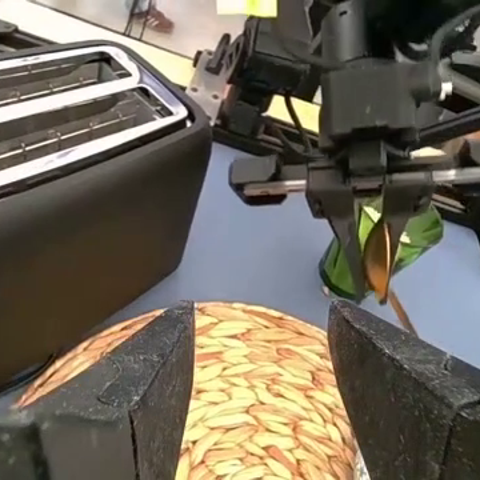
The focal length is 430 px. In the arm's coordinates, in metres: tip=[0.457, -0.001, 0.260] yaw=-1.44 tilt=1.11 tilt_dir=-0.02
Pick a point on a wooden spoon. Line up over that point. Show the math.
Wooden spoon: pixel (376, 254)
Spot straight below the gripper: (199, 432)
Gap right in the picture ≈ 0.110 m
Gap up in the picture ≈ 0.120 m
Picture right, in the arm's axes = (cos(yaw), sin(yaw)) = (cos(-1.44), sin(-1.44)) = (0.130, -0.991)
Picture up, in the arm's axes = (-sin(yaw), cos(yaw)) = (0.991, 0.130)
Move = gap right × picture right + gap up × picture up = 0.110 × (0.130, -0.991) + 0.120 × (0.991, 0.130) = (0.133, -0.093) m
Goal = tip + move = (0.457, -0.001) + (0.133, -0.093) = (0.590, -0.094) m
Distance to move = √(0.133² + (-0.093)²) = 0.162 m
Lined up already (within 0.02 m)? 0.162 ≥ 0.02, so no
